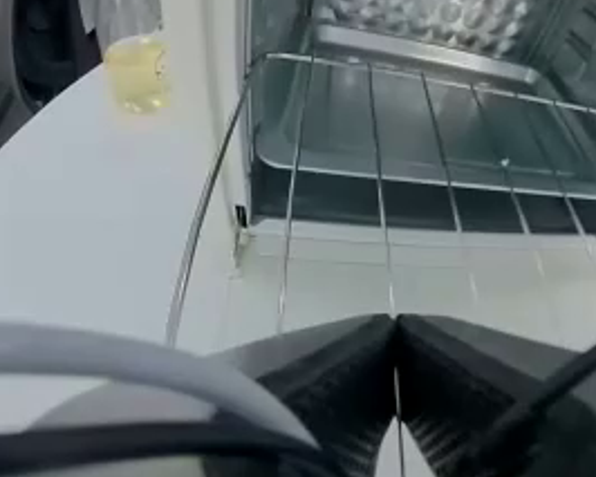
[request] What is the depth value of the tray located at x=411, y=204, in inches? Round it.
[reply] about 10 inches
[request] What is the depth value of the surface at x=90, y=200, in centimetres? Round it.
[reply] about 28 centimetres
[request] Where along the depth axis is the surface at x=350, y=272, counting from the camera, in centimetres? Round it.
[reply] about 24 centimetres
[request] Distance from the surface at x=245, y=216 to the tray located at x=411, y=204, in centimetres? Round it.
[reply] about 12 centimetres
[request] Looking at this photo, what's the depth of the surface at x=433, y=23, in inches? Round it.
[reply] about 12 inches
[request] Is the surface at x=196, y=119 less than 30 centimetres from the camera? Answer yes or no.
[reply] yes
